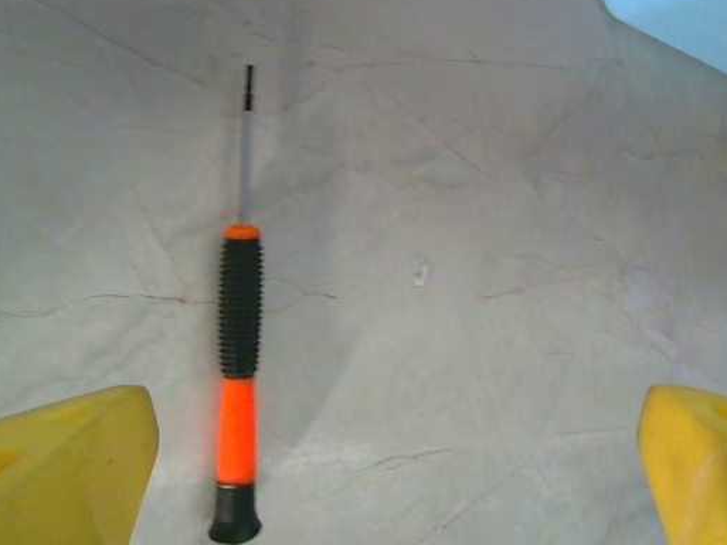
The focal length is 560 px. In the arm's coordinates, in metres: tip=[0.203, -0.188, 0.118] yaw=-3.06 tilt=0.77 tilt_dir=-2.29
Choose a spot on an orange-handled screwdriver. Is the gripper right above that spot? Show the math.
Orange-handled screwdriver: pixel (238, 375)
Going straight down, the gripper lands at: (224, 338)
Gap right in the image: about 0.004 m
Gap up in the image: about -0.012 m
Image right, in the arm's axes = (cos(yaw), sin(yaw)) = (cos(-3.06), sin(-3.06)) = (-0.997, -0.082)
Image up, in the arm's axes = (-sin(yaw), cos(yaw)) = (0.082, -0.997)
Move = gap right * image right + gap up * image up = 0.004 * (-0.997, -0.082) + (-0.012) * (0.082, -0.997) = (-0.005, 0.012) m
New position = tip + move = (0.203, -0.188) + (-0.005, 0.012) = (0.198, -0.176) m
Length of the move = sqrt((-0.005)^2 + 0.012^2) = 0.013 m
Lined up (within 0.02 m)? 0.013 < 0.02, so yes
